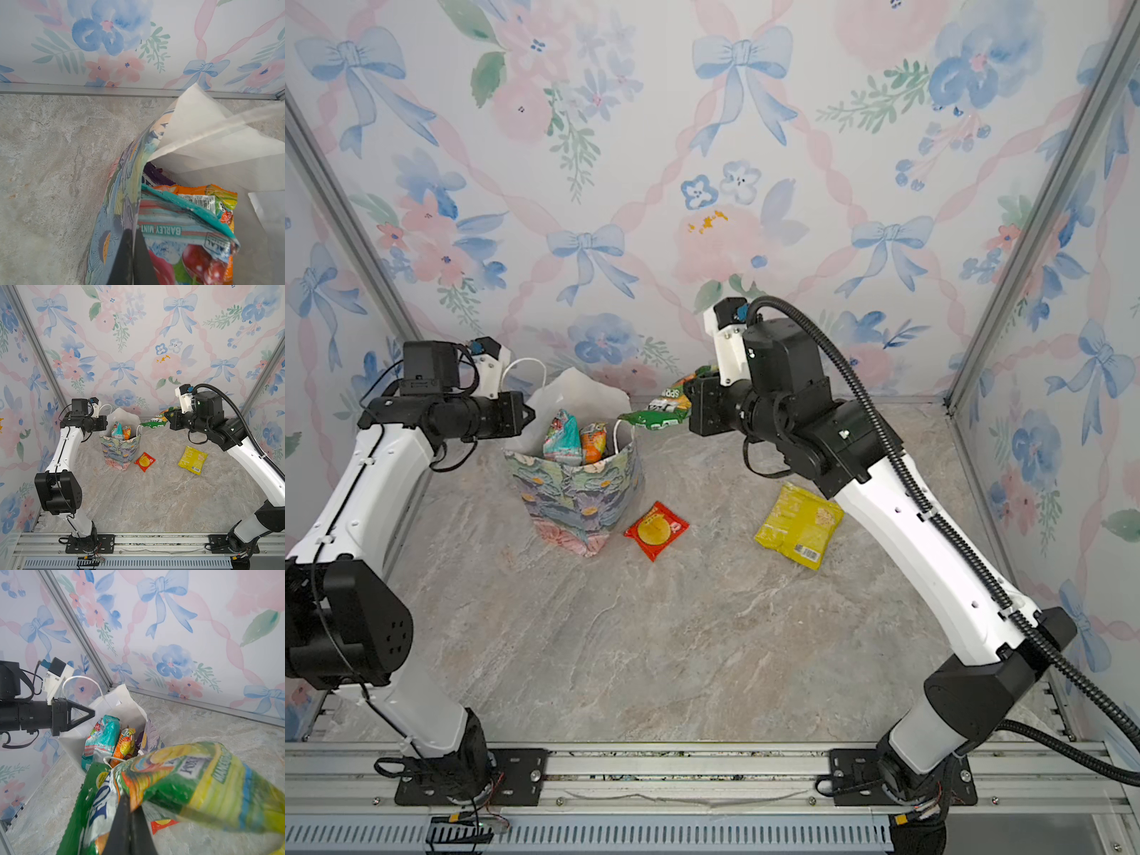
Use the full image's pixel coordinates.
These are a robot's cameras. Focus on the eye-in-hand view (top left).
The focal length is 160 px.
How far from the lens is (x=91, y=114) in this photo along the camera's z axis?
0.37 metres

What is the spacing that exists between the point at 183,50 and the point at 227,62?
6.72 inches

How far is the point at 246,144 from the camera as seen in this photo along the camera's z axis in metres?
0.17

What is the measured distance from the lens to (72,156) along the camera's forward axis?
32.6cm

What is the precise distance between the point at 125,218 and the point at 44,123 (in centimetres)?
30.9

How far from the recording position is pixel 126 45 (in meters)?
0.35

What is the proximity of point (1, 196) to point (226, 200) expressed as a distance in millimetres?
344

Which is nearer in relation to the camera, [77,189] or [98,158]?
[77,189]

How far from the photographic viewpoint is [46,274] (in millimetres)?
249

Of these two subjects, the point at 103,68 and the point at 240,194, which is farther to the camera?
the point at 103,68

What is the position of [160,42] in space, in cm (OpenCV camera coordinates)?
(3.9, -20.7, 36.1)

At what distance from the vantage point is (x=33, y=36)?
0.28m

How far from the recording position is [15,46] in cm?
28.5

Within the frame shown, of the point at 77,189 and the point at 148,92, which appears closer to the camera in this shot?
the point at 77,189

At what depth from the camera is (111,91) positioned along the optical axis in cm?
42.9

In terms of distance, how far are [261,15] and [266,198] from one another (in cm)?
39.1

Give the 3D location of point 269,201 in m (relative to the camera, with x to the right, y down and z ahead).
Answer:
(0.137, 0.061, 0.179)
